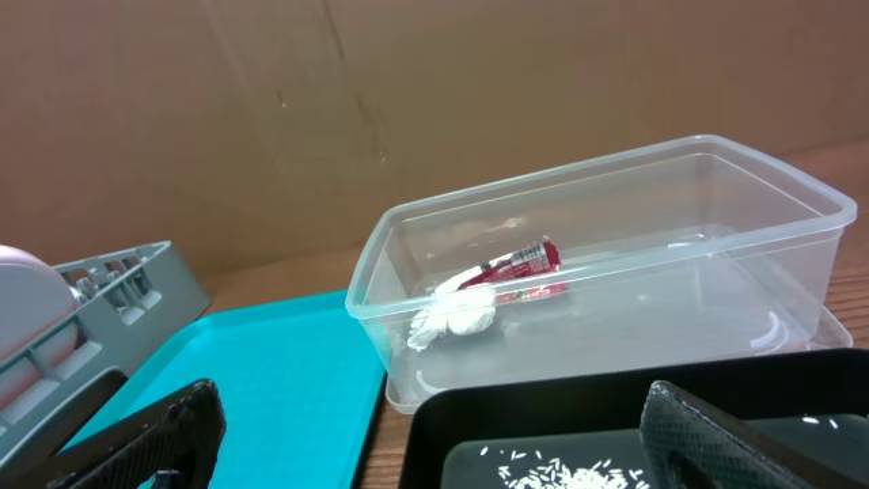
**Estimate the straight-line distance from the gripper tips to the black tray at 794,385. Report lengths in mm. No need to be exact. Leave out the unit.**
261

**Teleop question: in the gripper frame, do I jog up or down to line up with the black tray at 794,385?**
down

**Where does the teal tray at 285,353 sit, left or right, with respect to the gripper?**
left

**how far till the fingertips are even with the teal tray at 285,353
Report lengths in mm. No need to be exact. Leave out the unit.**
299

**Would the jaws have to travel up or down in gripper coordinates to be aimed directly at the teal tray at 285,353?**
down

